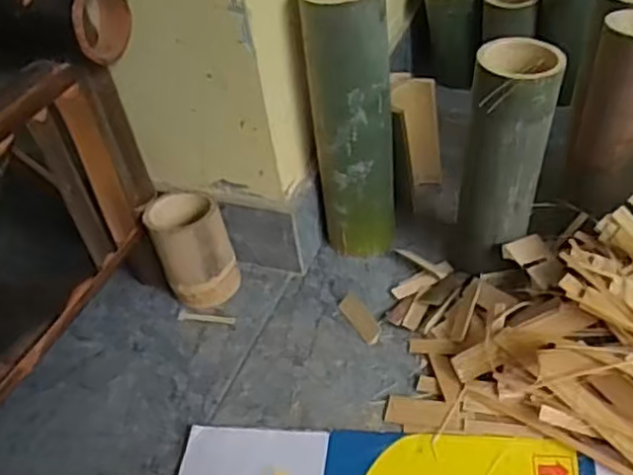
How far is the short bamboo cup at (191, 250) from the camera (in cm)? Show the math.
Edges: (170, 192), (218, 307)
Physical size ≈ 15.1 cm
Size in the image = sqrt((218 - 170)^2 + (307 - 192)^2) = 125 px
Focal length ≈ 690 px
Distance from the camera = focal length * physical size / size in the image = 690 * 15.1 / 125 = 83.4 cm
